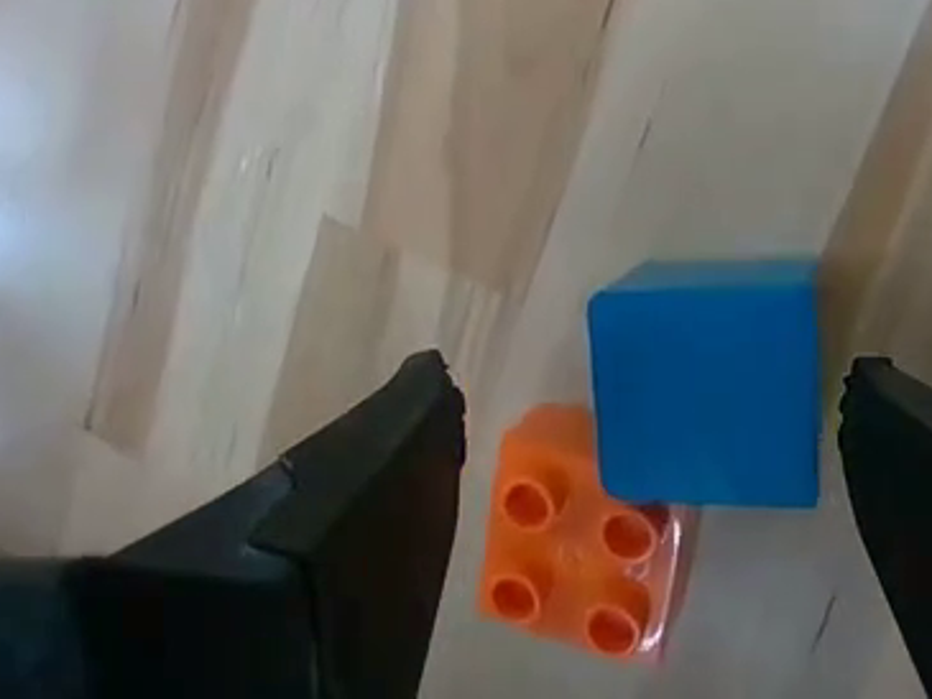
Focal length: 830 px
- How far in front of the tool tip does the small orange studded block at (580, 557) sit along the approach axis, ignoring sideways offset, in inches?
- roughly 0.3 inches
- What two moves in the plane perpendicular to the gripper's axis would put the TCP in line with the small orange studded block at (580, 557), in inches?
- left: 0.4 inches, then down: 1.3 inches
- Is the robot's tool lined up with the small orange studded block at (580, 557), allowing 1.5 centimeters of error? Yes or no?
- no
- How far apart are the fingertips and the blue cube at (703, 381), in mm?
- roughly 7 millimeters
